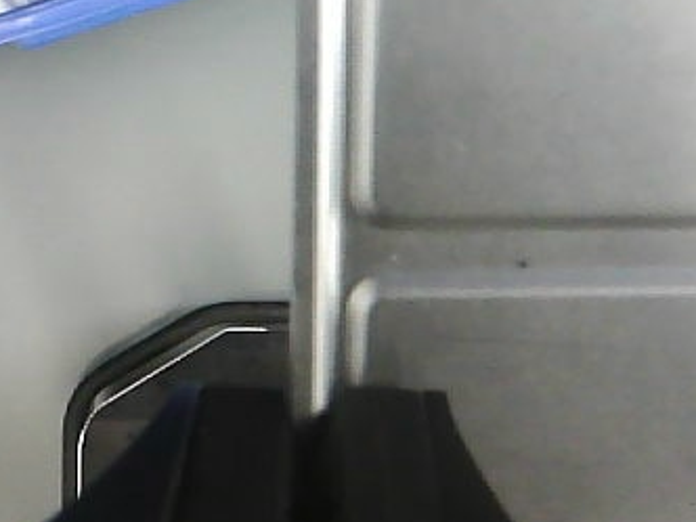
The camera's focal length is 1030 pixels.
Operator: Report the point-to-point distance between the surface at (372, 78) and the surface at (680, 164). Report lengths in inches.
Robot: ~1.7 in
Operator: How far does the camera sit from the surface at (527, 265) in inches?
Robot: ~5.3 in
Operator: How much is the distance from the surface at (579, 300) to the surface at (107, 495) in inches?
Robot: ~2.8 in
